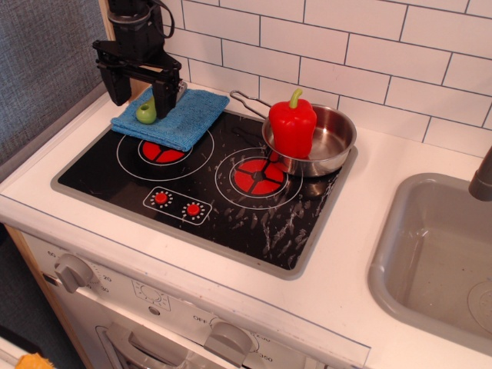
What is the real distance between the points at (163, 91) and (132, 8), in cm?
8.4
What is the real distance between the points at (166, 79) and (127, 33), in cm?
5.6
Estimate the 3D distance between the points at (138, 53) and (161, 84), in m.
0.036
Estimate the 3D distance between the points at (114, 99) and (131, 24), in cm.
10.9
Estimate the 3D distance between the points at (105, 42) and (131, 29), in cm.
6.2
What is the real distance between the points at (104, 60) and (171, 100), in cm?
8.1
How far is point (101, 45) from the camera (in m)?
0.485
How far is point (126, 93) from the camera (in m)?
0.528
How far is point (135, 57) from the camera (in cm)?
46.3
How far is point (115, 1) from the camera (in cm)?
42.4
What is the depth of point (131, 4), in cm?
42.4
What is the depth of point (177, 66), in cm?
46.1
